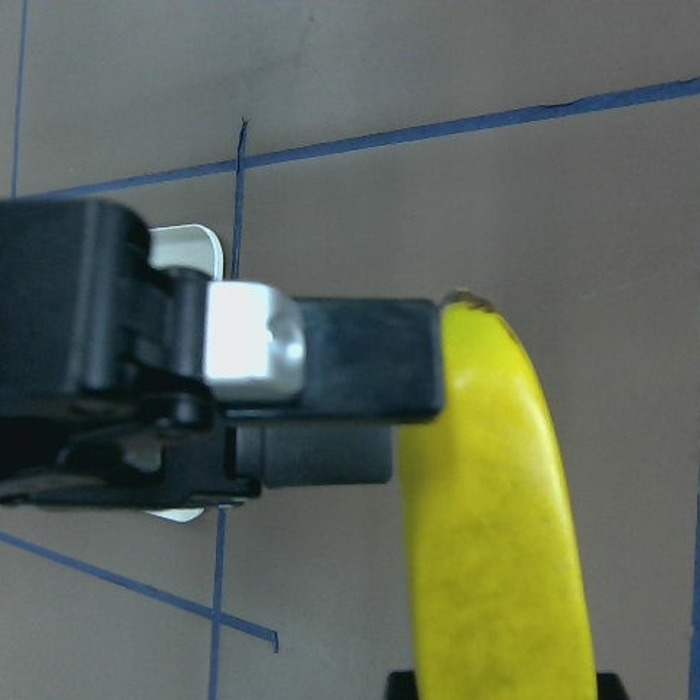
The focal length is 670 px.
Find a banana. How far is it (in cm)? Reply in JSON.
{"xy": [500, 619], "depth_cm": 12.6}
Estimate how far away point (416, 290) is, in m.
0.488
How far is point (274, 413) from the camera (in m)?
0.134
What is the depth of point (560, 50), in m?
0.435
